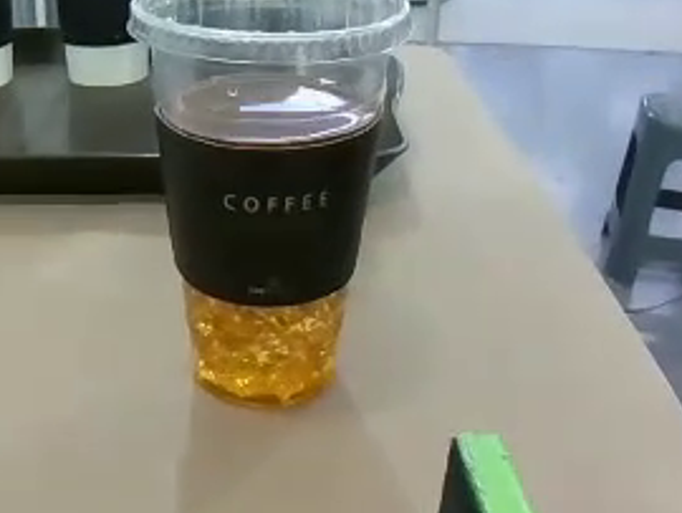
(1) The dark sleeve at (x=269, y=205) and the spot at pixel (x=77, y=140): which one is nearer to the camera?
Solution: The dark sleeve at (x=269, y=205).
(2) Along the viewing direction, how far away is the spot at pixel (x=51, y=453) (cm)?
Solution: 30.9 centimetres.
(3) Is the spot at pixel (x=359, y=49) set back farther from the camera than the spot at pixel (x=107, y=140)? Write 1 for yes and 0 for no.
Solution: 0
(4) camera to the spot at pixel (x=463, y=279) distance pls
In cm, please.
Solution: 43.7 centimetres.
